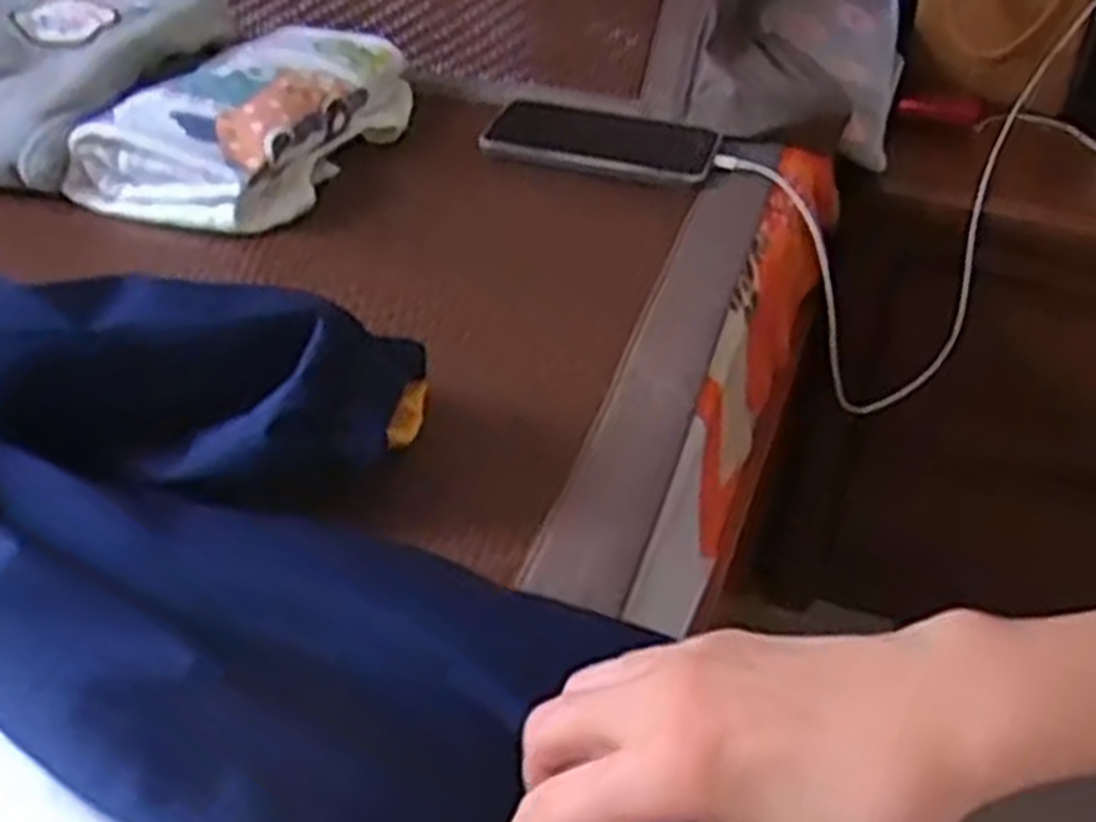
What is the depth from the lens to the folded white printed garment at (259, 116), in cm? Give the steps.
Edge pixels: (73, 202), (399, 49)
Physical span across the line of sight ~ 23.8 cm
Span in the image = sqrt((399 - 73)**2 + (202 - 49)**2) = 360 px
Focal length ~ 1140 px
Depth = focal length * physical span / span in the image = 1140 * 23.8 / 360 = 75.4 cm
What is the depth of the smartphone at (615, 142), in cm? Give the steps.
Edge pixels: (489, 125), (713, 161)
Physical span across the line of sight ~ 16.2 cm
Span in the image = sqrt((713 - 489)**2 + (161 - 125)**2) = 227 px
Depth = focal length * physical span / span in the image = 1140 * 16.2 / 227 = 81.4 cm
